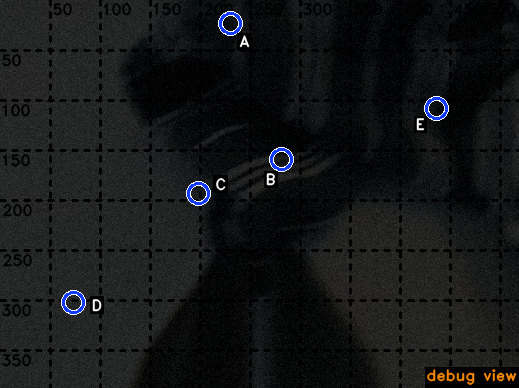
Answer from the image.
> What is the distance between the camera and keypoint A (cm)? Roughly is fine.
I'd estimate 9 centimeters.
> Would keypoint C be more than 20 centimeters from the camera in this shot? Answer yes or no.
no
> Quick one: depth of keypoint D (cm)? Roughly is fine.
Its depth is about 10 centimeters.
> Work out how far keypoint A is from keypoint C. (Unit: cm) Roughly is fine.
Just about 5 centimeters.
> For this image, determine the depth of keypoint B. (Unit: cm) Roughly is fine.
10 centimeters, roughly.
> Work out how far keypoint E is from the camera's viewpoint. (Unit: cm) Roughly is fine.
Roughly 11 centimeters.
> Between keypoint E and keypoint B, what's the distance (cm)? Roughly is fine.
5 centimeters
